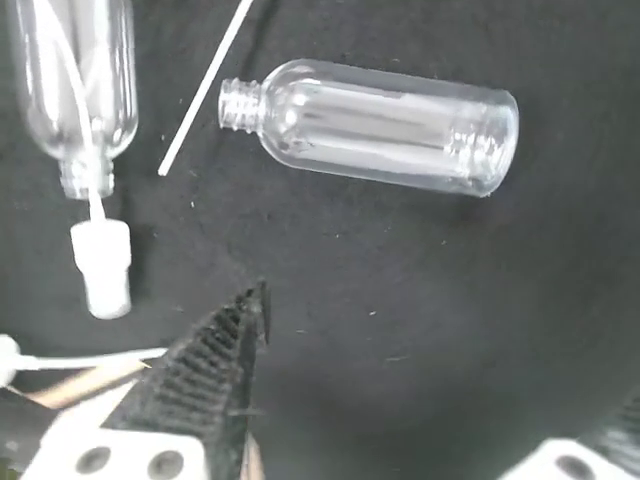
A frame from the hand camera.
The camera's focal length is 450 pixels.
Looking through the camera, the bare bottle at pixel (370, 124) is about 182 mm away.
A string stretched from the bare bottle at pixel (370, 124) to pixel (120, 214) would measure 120 mm.
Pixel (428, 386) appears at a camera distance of 249 mm.
